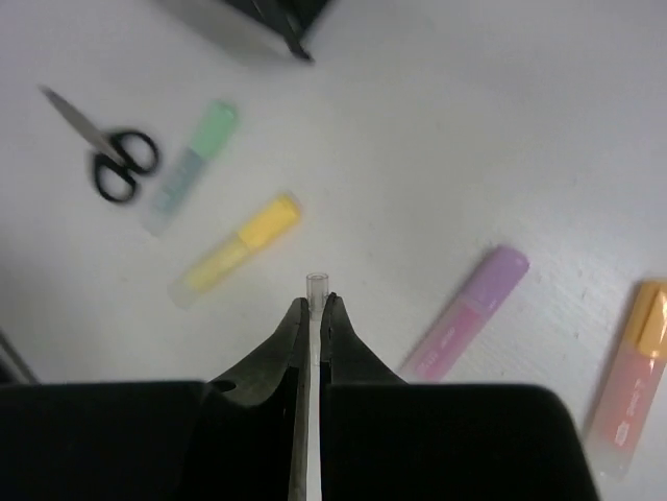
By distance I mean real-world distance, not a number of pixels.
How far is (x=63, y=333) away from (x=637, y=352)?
0.417 metres

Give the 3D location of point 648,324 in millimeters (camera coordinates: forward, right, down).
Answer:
(230, 177, 40)

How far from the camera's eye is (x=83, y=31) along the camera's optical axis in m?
0.381

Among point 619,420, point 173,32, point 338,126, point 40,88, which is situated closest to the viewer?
point 619,420

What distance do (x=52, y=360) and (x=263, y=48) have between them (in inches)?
12.34

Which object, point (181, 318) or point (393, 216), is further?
point (181, 318)

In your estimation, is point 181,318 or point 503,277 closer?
point 503,277

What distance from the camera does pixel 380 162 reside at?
0.297 m

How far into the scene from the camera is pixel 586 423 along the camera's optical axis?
0.244 metres

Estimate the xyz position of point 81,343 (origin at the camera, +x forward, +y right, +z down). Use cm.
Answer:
(33.8, -21.0, 7.5)

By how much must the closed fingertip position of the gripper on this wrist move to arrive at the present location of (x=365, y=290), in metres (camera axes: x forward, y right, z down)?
(0.138, 0.026, 0.007)

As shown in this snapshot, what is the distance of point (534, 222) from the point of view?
267 millimetres

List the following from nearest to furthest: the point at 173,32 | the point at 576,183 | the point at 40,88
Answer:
1. the point at 576,183
2. the point at 173,32
3. the point at 40,88

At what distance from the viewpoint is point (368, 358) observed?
0.293ft

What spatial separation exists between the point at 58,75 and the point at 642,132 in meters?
0.479

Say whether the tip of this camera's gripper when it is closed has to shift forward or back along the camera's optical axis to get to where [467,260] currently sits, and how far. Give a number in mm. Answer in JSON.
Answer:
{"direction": "forward", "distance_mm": 124}

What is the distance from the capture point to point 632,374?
0.232 m

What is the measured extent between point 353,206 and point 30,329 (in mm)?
300

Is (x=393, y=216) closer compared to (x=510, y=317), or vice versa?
(x=510, y=317)

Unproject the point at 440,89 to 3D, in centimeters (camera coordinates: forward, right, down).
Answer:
(29.3, 7.5, -11.7)

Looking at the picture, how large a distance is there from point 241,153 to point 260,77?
0.064 m

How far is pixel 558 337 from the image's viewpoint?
25.4 centimetres

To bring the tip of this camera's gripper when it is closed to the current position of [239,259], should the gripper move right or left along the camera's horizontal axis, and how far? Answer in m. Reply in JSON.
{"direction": "left", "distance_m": 0.066}

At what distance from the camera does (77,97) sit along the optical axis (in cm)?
37.2

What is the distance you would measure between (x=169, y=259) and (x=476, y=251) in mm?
233

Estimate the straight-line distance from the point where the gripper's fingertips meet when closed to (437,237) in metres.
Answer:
0.154

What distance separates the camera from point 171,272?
0.325 meters
